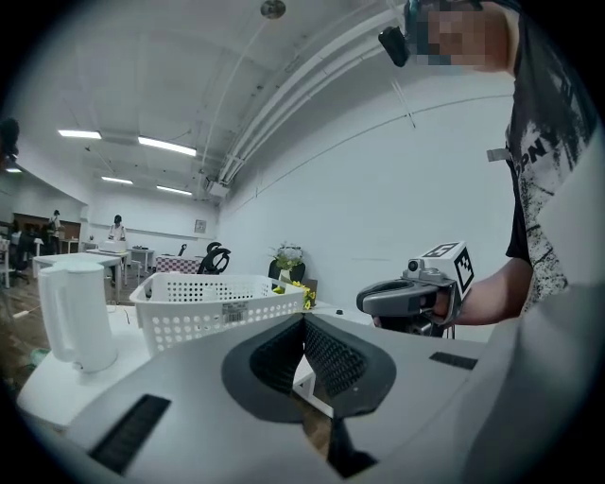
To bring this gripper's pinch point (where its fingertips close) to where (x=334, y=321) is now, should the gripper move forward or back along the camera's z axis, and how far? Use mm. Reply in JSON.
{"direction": "back", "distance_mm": 19}

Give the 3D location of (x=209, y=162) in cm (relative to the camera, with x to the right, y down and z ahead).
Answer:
(-262.4, -229.9, 329.5)

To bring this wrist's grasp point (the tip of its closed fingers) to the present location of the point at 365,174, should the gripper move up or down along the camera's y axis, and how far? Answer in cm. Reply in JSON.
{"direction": "up", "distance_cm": 60.2}

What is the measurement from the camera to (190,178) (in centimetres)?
404.8

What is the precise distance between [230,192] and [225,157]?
1546 millimetres

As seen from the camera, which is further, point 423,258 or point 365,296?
point 423,258

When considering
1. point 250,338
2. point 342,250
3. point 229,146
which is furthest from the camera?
point 229,146

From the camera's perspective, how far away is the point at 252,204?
2.67m

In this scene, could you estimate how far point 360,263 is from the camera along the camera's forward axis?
999 mm

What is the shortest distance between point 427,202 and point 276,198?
1782 millimetres

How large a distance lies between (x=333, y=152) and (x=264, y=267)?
1.74 meters

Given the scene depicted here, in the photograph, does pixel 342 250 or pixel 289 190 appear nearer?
pixel 342 250

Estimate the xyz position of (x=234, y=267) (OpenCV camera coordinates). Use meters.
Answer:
(-1.615, 0.568, 3.208)

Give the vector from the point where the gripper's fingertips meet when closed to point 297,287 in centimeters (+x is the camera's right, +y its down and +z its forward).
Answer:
(-2.2, 6.8, 27.0)

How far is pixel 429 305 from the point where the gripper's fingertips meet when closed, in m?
0.17

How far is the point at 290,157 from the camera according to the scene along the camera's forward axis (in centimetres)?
184.7

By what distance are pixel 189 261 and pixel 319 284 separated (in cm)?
332.1

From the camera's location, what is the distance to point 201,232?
527.6cm

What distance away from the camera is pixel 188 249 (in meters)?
5.01

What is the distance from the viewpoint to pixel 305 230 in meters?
1.47

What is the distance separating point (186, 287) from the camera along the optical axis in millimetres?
346

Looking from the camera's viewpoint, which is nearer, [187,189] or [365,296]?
[365,296]

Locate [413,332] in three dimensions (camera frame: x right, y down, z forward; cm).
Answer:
(17.3, 13.9, 16.8)

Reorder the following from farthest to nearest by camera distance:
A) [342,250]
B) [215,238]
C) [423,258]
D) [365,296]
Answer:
[215,238] > [342,250] > [423,258] > [365,296]

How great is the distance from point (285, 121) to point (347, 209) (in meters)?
2.30

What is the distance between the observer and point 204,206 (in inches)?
206.53

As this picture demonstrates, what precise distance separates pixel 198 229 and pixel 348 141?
6255 millimetres
